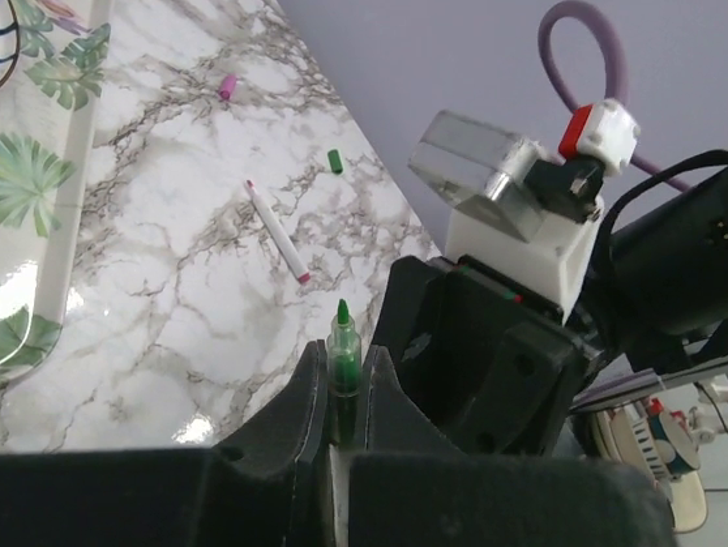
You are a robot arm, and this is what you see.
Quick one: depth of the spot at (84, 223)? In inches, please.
13.9 inches
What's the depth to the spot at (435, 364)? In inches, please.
8.8 inches
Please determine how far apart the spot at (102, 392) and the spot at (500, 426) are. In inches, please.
9.9 inches
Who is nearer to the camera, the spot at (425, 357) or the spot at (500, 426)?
the spot at (500, 426)
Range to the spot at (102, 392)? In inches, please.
12.4 inches
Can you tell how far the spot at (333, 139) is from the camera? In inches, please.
26.6 inches
